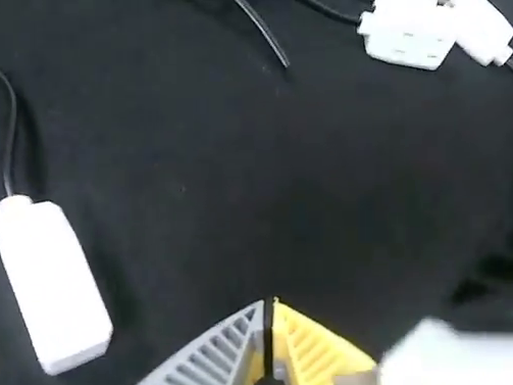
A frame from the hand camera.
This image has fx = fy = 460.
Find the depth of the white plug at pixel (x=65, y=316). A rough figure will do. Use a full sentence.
Relative to the camera, the white plug at pixel (x=65, y=316) sits at a depth of 0.15 m.
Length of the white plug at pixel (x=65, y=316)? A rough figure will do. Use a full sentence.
In the real world, the longest dimension of the white plug at pixel (x=65, y=316) is about 0.07 m.
